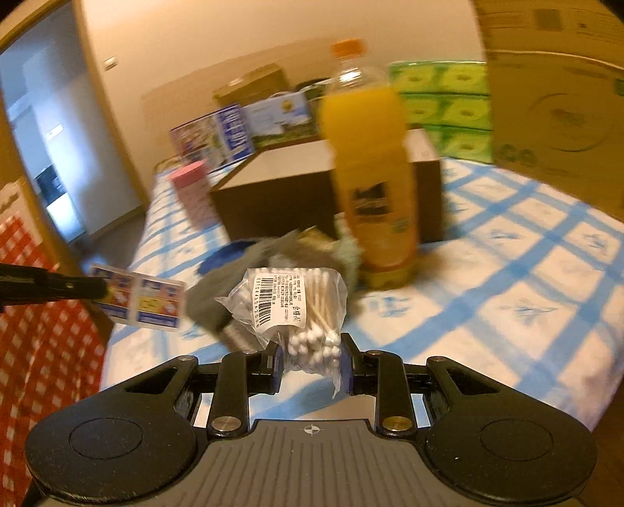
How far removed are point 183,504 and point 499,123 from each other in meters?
0.718

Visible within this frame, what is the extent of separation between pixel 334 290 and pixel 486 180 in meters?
0.506

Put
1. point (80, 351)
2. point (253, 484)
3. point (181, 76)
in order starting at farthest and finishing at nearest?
point (181, 76)
point (80, 351)
point (253, 484)

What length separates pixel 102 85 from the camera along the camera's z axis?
1.214 meters

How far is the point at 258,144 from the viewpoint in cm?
108.8

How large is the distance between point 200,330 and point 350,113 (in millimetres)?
310

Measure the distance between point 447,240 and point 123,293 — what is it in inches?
15.74

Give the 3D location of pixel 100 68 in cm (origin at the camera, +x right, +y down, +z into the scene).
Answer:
(-134.7, -128.1, 114.1)

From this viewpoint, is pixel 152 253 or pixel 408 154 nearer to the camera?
pixel 408 154

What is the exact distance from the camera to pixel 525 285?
27.6 centimetres

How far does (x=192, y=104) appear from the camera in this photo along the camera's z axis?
58.37 inches

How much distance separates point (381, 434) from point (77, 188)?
11.231 ft

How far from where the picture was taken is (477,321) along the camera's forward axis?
0.263 m

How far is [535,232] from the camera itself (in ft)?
1.117

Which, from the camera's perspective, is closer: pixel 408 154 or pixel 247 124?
pixel 408 154

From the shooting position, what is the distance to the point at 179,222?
692 mm

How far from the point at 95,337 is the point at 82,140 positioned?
102.03 inches

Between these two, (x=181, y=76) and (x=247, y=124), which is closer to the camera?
(x=247, y=124)

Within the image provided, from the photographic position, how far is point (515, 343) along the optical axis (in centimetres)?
22.5

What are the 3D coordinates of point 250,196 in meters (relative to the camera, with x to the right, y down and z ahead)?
(-0.088, -0.105, 0.407)

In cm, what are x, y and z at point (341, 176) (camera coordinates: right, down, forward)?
(3.1, -9.5, 28.7)

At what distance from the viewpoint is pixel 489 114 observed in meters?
0.495

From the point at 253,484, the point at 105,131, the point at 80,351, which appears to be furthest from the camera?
the point at 105,131
